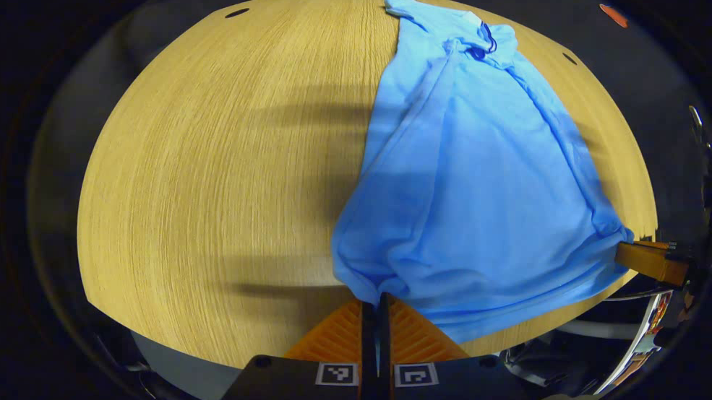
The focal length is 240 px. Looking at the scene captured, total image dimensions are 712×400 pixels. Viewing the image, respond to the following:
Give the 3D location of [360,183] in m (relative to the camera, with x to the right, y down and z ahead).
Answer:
(0.003, -0.014, 0.166)

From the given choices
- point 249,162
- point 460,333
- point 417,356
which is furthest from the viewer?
point 249,162

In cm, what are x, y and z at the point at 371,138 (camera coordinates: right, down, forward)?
(1.2, -5.6, 17.9)

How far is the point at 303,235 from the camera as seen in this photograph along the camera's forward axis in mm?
160

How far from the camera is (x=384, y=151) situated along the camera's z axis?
0.171 m

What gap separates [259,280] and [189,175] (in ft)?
0.409

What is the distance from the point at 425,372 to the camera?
5.7 cm

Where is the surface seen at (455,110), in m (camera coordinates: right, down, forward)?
(0.092, -0.099, 0.190)

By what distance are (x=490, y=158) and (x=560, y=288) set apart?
0.534 feet

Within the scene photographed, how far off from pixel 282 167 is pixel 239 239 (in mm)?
71

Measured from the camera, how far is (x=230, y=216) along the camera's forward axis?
0.528ft

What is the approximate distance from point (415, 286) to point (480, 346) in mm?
98

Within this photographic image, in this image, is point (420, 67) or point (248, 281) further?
point (420, 67)

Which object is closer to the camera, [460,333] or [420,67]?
[460,333]

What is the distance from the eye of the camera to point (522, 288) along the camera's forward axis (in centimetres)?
14.3

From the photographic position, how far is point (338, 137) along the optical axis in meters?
0.182

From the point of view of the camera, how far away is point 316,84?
0.199 meters

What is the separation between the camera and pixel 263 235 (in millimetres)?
158

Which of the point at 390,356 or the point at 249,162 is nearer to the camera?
the point at 390,356

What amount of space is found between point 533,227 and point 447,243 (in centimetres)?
9.4

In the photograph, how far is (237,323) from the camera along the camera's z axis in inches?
5.49

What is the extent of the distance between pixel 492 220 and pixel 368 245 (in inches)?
4.08

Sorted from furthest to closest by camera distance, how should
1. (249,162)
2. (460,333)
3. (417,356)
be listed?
(249,162) > (460,333) > (417,356)
